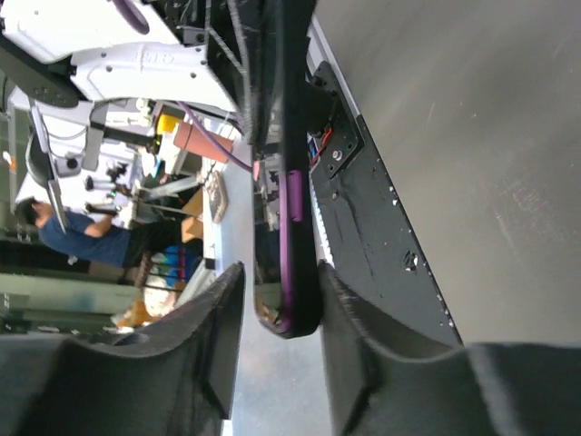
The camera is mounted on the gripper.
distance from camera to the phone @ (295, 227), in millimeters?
128 mm.
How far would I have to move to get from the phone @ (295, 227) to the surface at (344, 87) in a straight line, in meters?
0.419 m.
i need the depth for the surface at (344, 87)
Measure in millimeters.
495 mm.
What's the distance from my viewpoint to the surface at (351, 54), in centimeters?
49.7 cm.
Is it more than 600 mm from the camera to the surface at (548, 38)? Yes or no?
No.
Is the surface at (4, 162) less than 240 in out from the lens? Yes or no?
Yes.
